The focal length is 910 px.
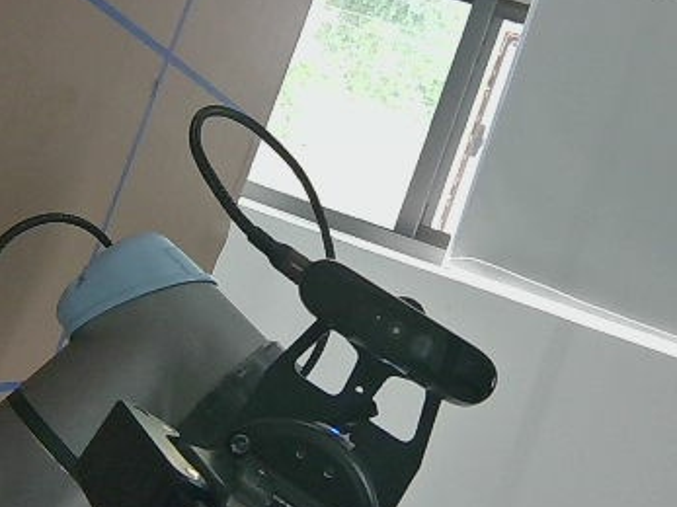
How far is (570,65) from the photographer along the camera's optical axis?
96.45 inches

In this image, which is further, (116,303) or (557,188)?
(557,188)

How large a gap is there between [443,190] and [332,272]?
2.407m

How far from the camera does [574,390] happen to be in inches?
93.84

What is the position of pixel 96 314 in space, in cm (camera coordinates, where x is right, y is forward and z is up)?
(-14.3, 53.2, -3.6)

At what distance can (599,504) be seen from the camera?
2.357 metres

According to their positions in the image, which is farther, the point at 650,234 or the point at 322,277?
the point at 650,234

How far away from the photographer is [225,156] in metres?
1.295

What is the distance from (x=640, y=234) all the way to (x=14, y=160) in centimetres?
191.7

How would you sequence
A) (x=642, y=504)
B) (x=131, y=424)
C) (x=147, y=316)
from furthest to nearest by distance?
(x=642, y=504) → (x=147, y=316) → (x=131, y=424)

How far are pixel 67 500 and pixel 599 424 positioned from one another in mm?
2089

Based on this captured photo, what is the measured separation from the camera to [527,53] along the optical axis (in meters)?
2.477

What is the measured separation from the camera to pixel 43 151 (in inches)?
33.77

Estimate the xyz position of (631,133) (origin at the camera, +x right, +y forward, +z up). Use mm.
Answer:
(773, 2409, 318)

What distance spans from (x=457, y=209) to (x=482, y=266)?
28.8cm

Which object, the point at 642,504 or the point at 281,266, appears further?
the point at 642,504

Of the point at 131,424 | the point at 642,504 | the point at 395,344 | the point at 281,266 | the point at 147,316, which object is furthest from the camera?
the point at 642,504

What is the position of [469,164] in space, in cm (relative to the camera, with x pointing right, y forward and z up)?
(39.1, 272.0, 26.7)

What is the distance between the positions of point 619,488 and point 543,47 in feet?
3.844

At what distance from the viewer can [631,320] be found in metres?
2.398

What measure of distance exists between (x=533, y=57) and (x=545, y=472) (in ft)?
3.630

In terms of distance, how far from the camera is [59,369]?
0.504 meters

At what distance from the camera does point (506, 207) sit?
2.483 m
